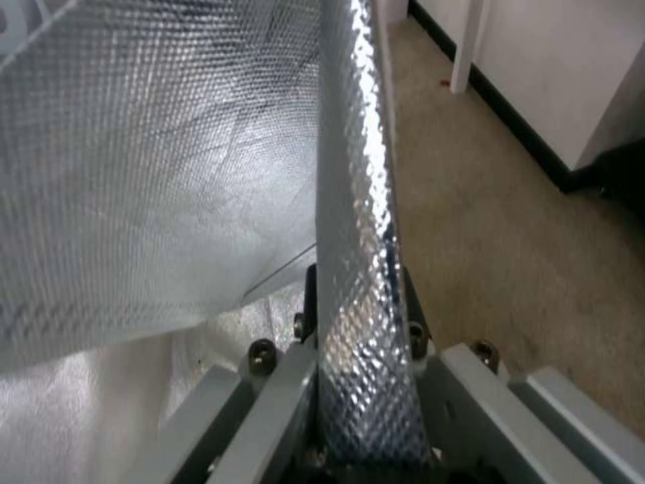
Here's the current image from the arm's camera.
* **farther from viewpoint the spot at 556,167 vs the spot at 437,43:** the spot at 437,43
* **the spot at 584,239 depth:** 83.0 centimeters
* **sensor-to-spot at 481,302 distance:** 75.3 centimeters
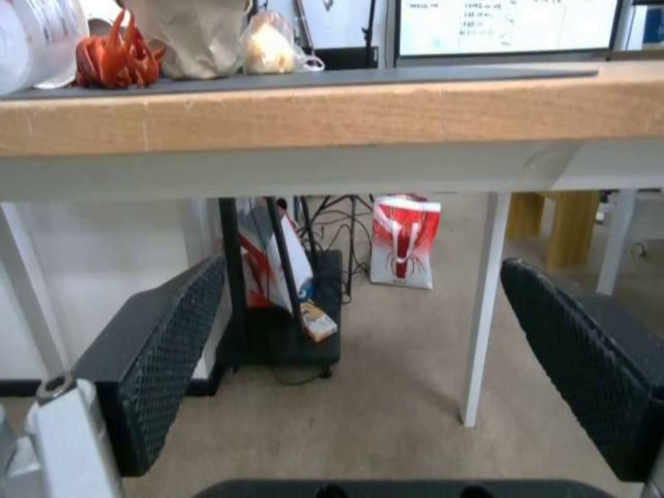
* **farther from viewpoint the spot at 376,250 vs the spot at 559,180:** the spot at 376,250
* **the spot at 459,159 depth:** 24.1 centimeters
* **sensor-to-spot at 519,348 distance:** 122.4 centimeters
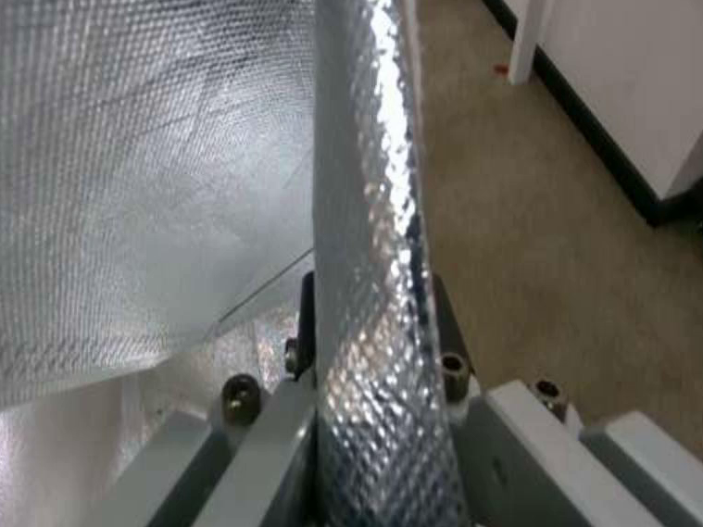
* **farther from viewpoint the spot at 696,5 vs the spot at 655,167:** the spot at 655,167
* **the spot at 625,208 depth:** 103.0 centimeters
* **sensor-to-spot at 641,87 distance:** 96.1 centimeters
